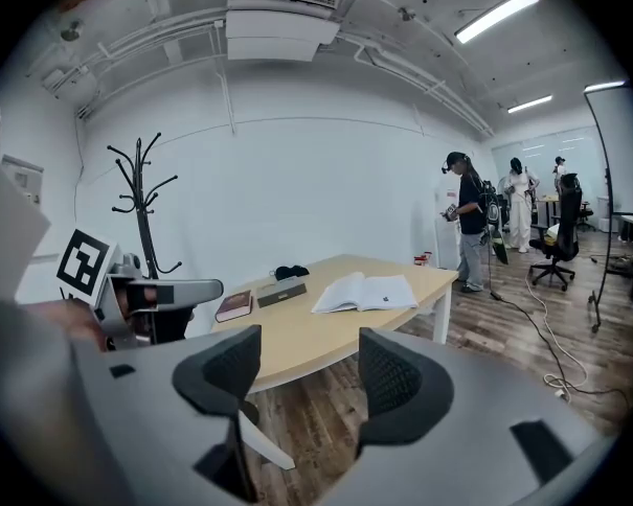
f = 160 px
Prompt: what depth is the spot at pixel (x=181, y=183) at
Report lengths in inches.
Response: about 38.3in

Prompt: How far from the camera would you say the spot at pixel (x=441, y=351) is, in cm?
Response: about 4.9cm

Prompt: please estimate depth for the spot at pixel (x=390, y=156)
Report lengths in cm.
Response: about 161.3cm

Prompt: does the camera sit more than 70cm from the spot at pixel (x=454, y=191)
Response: yes

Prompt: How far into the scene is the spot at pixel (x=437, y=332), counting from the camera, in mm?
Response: about 597mm

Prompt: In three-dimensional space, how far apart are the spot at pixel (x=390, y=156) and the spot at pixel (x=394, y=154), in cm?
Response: about 9.7cm

